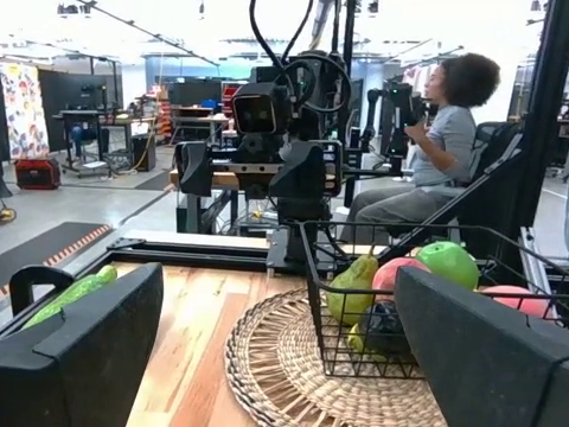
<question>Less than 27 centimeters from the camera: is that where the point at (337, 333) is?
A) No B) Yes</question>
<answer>A) No</answer>
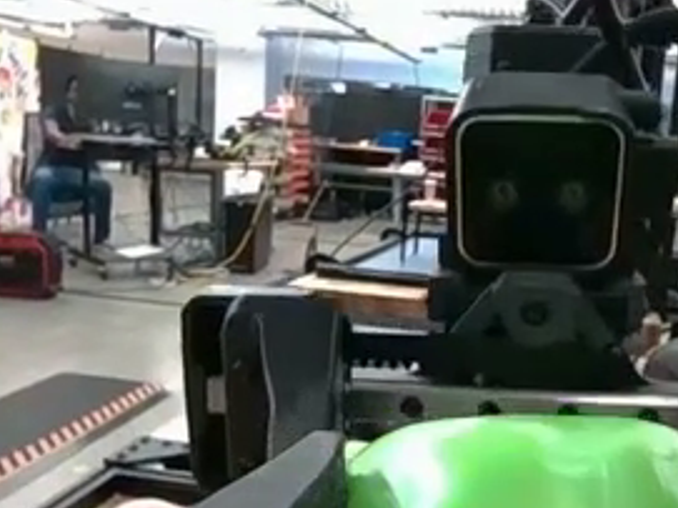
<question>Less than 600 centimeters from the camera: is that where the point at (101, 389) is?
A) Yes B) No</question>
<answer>A) Yes</answer>
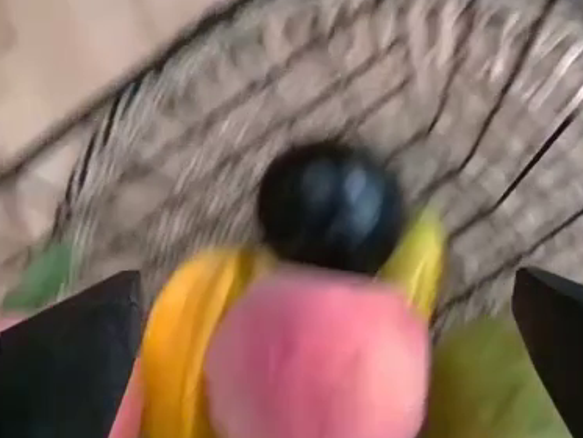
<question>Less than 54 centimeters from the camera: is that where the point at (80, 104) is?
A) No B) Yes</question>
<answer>B) Yes</answer>
